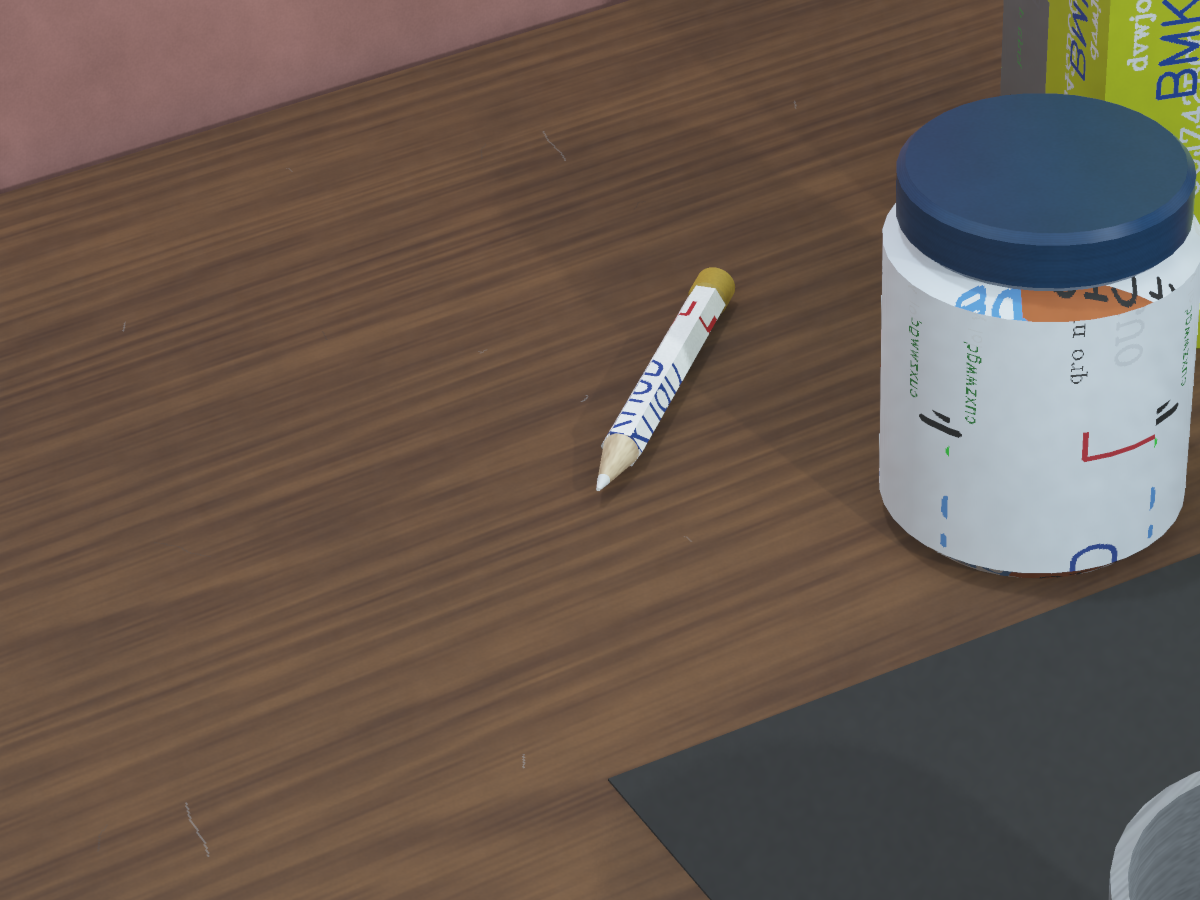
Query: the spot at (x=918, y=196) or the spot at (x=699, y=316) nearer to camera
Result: The spot at (x=918, y=196).
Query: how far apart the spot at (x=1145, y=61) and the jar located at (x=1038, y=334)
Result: 10.4 centimeters.
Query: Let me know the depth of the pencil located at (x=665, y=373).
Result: 84.7 centimeters.
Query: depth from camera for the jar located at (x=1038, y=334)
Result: 74.2 centimeters.
